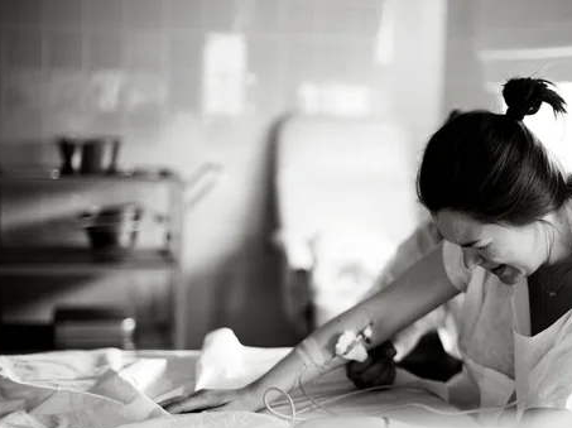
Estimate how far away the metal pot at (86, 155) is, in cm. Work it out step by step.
Opposite edges: (55, 144), (121, 144)
Actual size ≈ 22.8 cm
Apparent size = 121 - 55 = 66 px
Focal length ≈ 950 px
Distance from the camera = focal length * actual size / apparent size = 950 * 22.8 / 66 = 328.2 cm
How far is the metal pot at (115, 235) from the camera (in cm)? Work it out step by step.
Opposite edges: (78, 216), (143, 216)
Actual size ≈ 22.5 cm
Apparent size = 143 - 78 = 65 px
Distance from the camera = focal length * actual size / apparent size = 950 * 22.5 / 65 = 328.8 cm
